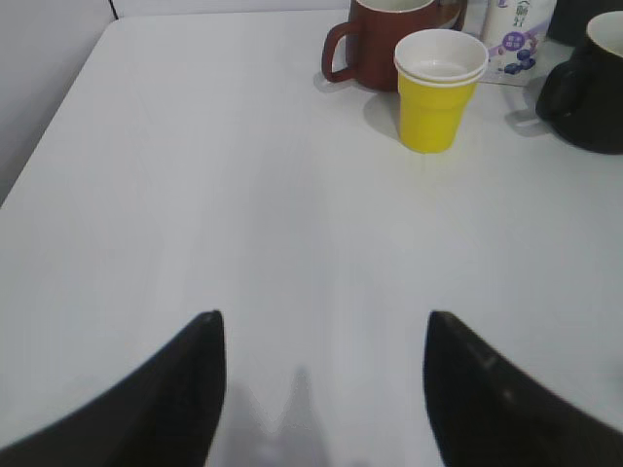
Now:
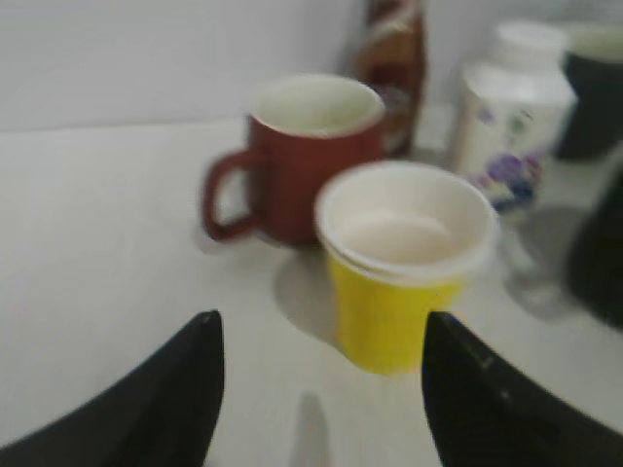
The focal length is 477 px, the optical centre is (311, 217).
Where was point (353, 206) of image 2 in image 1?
[415, 53]
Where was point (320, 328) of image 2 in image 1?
[389, 131]
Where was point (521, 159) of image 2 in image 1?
[525, 35]
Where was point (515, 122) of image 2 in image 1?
[519, 7]
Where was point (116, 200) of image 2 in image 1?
[262, 62]
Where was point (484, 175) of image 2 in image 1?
[501, 47]
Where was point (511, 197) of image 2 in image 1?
[518, 62]
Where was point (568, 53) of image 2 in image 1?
out of view
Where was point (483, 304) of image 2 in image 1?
[488, 124]
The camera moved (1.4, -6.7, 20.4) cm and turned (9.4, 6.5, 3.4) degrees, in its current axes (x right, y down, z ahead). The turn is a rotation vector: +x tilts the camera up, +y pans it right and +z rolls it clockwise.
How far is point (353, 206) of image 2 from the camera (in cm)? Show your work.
In image 1: (415, 53)
Lens distortion: small
With the camera's turn undone = (415, 53) rotated by (-9.4, -6.5, -3.4) degrees = (349, 135)
Disparity in y = 135 - 206 = -71 px
Pixels from centre = 135 - 217 = -82 px
Depth = (focal length · move down - pixels from centre · move ahead) / disparity = (477 · (-6.7) - (-82) · 20.4) / (-71) = (-3195.9 - (-1672.8)) / (-71) = -1523.1 / (-71) = 21.5 cm
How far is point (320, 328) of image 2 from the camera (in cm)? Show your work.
In image 1: (389, 131)
Lens distortion: small
With the camera's turn undone = (389, 131) rotated by (-9.4, -6.5, -3.4) degrees = (331, 208)
Disparity in y = 208 - 328 = -120 px
Pixels from centre = 208 - 217 = -9 px
Depth = (focal length · move down - pixels from centre · move ahead) / disparity = (477 · (-6.7) - (-9) · 20.4) / (-120) = (-3195.9 - (-183.6)) / (-120) = -3012.3 / (-120) = 25.1 cm
